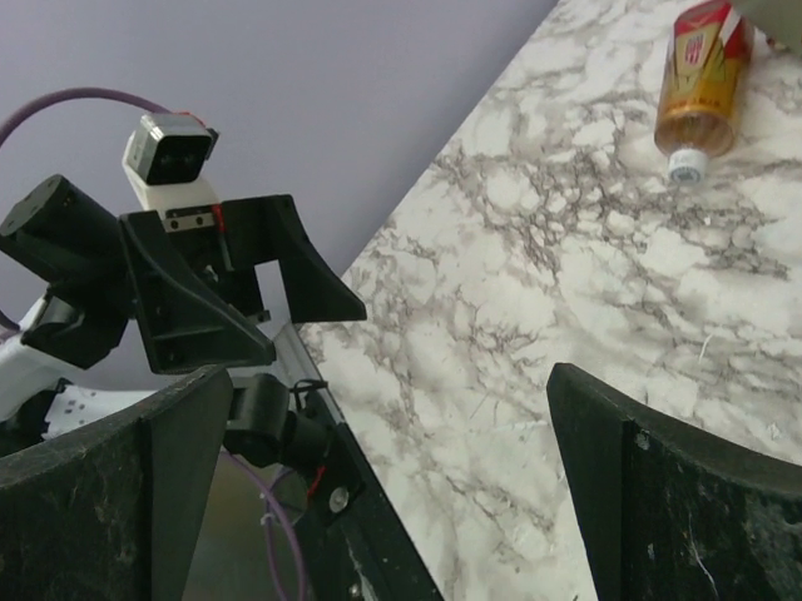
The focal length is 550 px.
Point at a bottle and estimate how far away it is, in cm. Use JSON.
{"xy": [711, 43], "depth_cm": 47.9}
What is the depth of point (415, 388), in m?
0.62
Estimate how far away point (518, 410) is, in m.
0.51
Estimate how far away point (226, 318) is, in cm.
31.6
